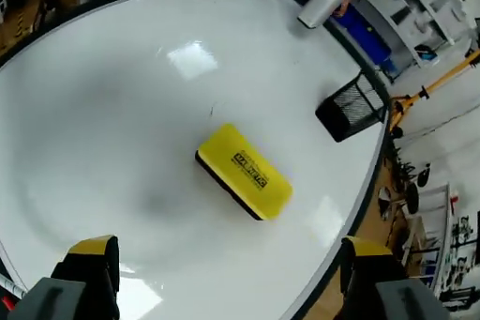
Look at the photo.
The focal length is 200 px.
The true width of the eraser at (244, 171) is 0.053 m.
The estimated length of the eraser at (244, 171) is 0.110 m.
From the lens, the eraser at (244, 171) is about 0.202 m away.
